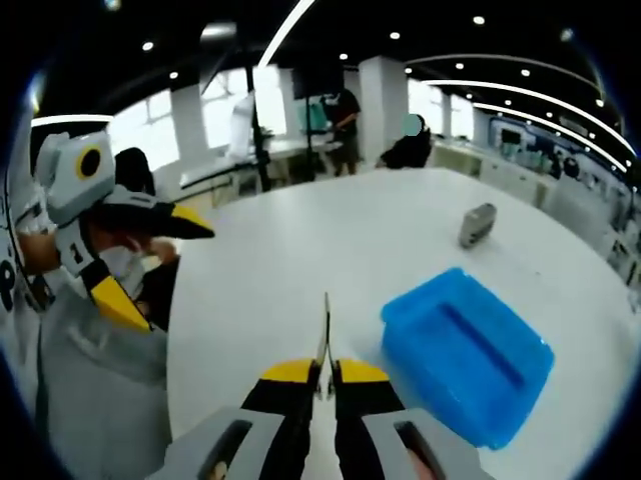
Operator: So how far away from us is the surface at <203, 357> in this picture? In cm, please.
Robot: Approximately 19.4 cm
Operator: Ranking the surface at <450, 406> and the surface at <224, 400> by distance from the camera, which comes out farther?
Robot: The surface at <224, 400>
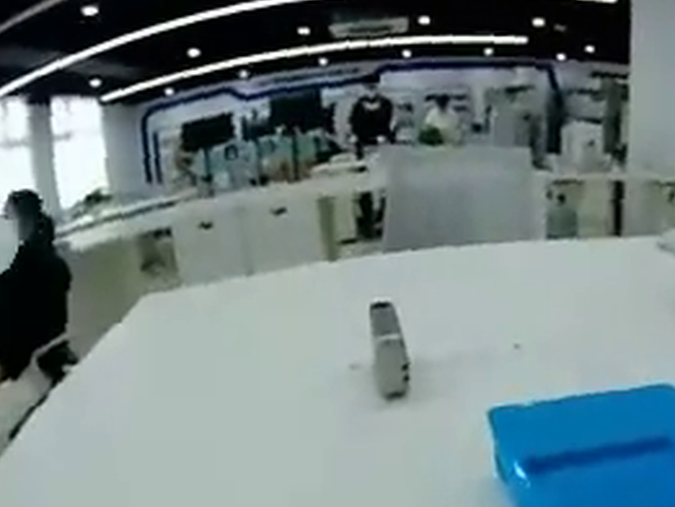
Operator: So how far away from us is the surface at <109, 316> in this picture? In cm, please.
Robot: Approximately 340.7 cm
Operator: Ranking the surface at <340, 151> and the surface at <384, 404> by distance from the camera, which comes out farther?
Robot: The surface at <340, 151>
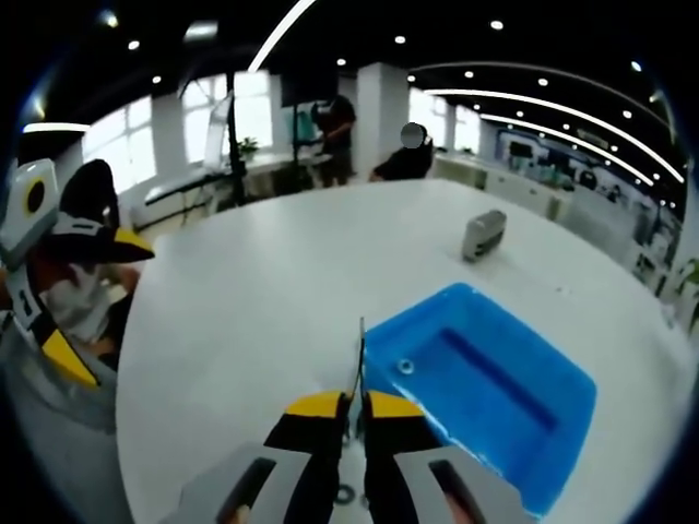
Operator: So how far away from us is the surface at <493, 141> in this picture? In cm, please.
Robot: Approximately 462.9 cm
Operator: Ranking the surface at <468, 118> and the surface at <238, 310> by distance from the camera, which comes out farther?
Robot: The surface at <468, 118>
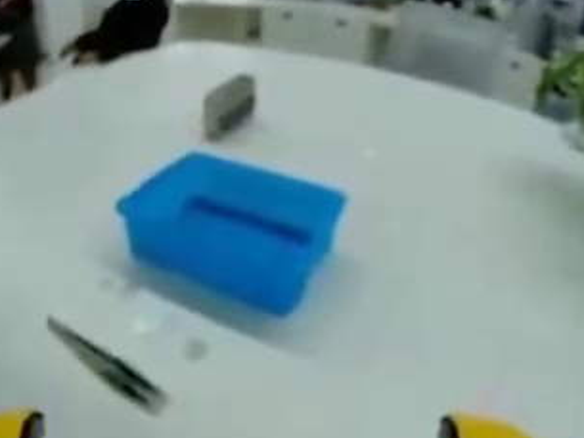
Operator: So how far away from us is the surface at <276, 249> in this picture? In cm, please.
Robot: Approximately 37.4 cm
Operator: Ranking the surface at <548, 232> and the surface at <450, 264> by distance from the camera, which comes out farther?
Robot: The surface at <548, 232>
